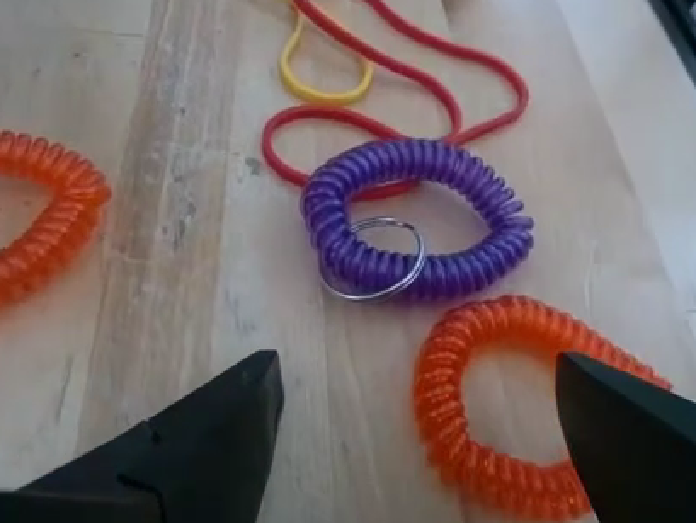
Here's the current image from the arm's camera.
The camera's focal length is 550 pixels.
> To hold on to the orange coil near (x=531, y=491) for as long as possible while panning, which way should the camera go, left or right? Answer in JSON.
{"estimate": "right"}
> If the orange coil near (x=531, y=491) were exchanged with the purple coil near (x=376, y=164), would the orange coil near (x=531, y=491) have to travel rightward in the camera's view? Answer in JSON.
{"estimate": "no"}
